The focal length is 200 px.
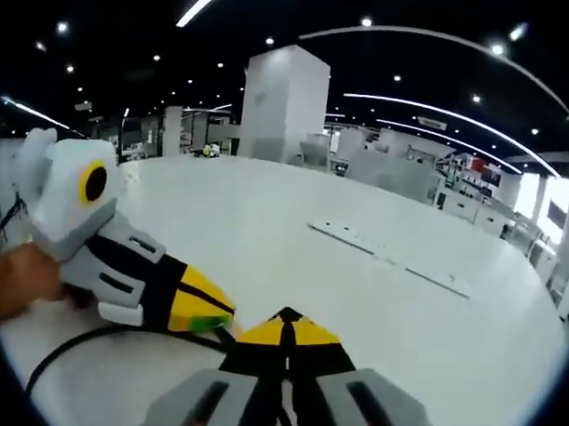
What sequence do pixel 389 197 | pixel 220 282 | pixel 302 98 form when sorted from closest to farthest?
pixel 220 282 < pixel 389 197 < pixel 302 98

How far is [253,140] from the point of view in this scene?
2.96 m

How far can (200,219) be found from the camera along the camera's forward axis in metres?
0.32

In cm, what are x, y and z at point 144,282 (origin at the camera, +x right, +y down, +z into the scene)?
(-9.4, 4.5, 10.1)

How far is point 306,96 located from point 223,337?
3.22m

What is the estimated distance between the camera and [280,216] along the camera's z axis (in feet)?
1.21

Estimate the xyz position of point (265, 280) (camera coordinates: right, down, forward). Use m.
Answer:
(-0.020, 0.070, 0.196)

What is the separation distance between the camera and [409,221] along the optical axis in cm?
43.0

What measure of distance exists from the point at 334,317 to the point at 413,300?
105 millimetres

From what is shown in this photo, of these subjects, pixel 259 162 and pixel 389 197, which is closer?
pixel 389 197

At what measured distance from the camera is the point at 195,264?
205 millimetres

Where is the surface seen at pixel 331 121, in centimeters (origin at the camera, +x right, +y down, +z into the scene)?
(144.3, -289.7, 556.2)

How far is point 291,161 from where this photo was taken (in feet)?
9.46

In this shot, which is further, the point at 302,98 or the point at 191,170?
the point at 302,98

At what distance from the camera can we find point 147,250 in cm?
12.8

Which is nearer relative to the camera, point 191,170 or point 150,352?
point 150,352

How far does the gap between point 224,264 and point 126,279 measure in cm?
12.7

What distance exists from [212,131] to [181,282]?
6645 mm

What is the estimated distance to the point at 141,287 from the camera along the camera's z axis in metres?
0.10

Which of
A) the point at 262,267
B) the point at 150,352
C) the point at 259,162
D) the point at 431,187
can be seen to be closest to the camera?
the point at 150,352

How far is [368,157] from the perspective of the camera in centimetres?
93.7

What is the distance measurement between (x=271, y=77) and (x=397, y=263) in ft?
10.27

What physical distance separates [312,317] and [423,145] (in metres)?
6.87
